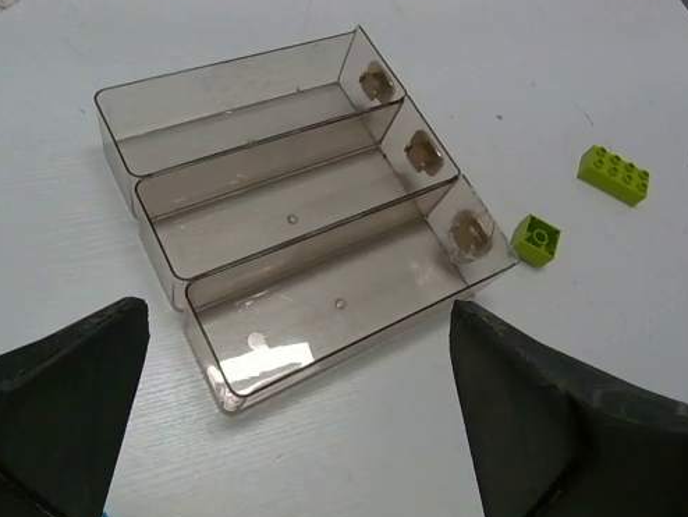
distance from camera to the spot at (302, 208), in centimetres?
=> Around 44.5 cm.
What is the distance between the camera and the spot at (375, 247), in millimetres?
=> Around 448 mm.
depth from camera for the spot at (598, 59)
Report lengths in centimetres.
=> Around 64.6 cm.
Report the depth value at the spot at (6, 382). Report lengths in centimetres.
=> Around 8.6 cm.
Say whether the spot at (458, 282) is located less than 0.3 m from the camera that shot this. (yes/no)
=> No.
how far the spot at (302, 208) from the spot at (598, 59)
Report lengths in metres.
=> Around 0.432 m.
